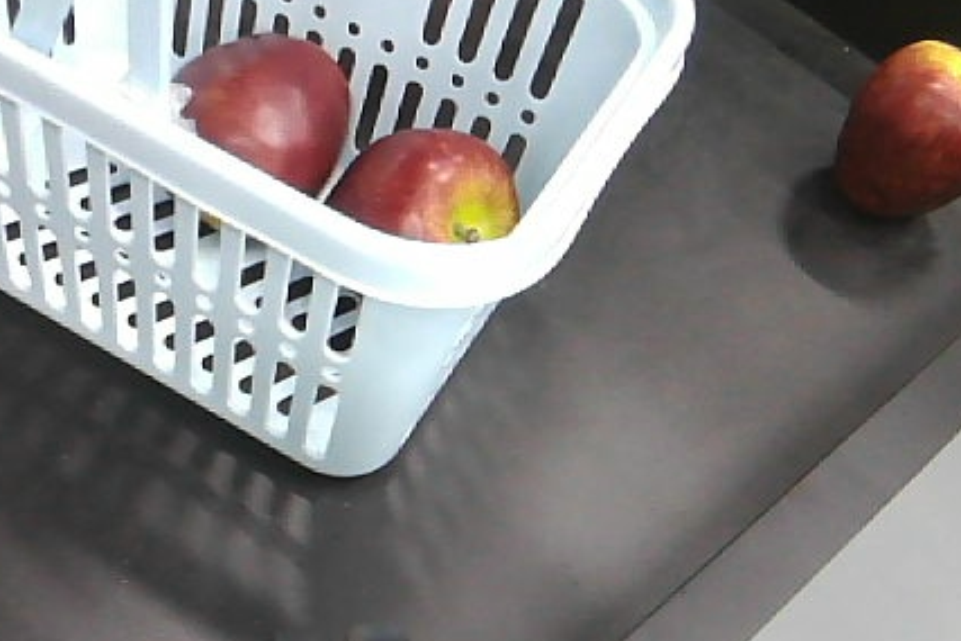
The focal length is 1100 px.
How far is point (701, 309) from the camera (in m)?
0.50
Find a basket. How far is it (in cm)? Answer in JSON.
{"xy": [19, 59], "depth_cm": 30.0}
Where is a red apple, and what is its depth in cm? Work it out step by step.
Location: (268, 100)
Opposite edges: (196, 57), (344, 137)
Apparent size = sqrt((344 - 196)^2 + (137 - 57)^2) = 168 px
True size: about 6.7 cm
Distance from the camera = focal length * true size / apparent size = 1100 * 6.7 / 168 = 43.9 cm
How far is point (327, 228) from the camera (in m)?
0.28
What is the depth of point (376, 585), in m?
0.40
